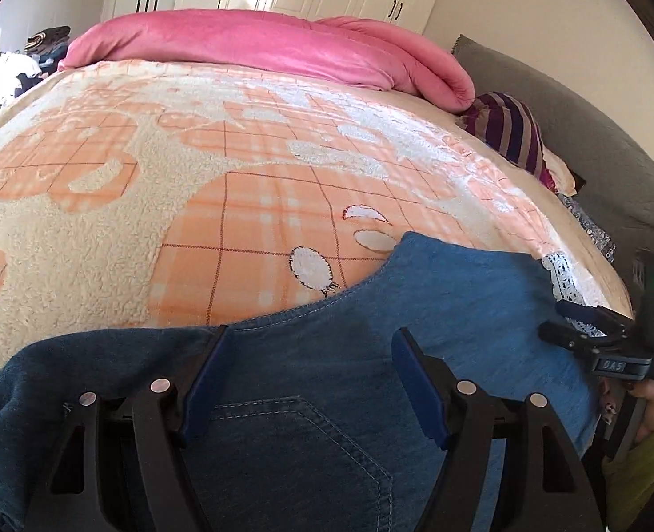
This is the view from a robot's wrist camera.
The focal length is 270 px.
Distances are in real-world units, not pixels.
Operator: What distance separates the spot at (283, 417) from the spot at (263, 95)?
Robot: 0.424 meters
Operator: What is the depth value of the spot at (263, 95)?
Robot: 0.355 meters
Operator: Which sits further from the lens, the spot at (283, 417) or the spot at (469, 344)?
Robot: the spot at (469, 344)
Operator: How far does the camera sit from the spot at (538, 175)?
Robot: 0.803 meters
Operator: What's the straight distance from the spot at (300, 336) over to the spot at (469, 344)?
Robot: 0.104 meters
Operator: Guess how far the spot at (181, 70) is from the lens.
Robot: 0.363 meters
